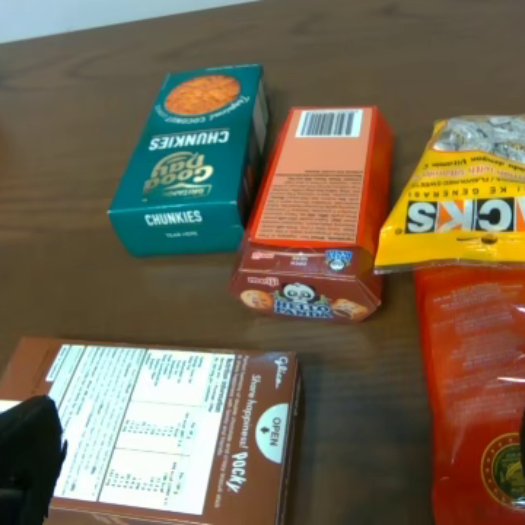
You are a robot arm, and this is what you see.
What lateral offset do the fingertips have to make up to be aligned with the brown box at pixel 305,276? 1.0 centimeters right.
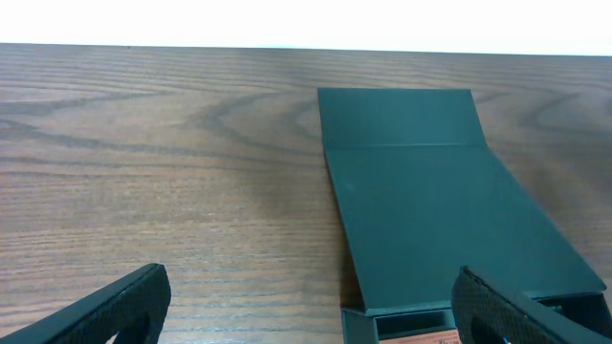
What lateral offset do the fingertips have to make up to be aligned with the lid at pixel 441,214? 12.3 centimeters right.
